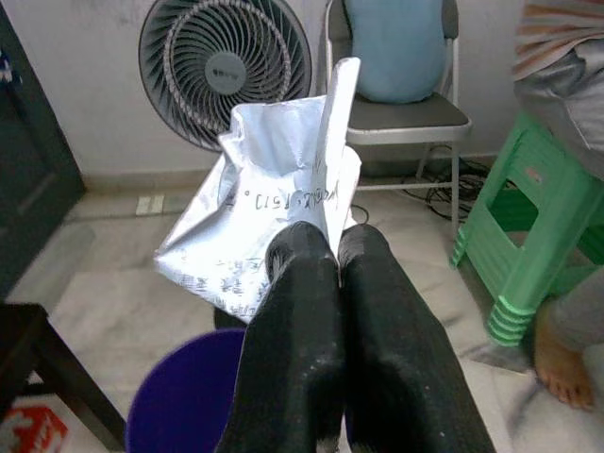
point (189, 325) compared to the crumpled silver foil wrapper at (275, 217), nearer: crumpled silver foil wrapper at (275, 217)
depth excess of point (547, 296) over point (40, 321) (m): 0.311
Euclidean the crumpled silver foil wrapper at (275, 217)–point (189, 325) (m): 0.971
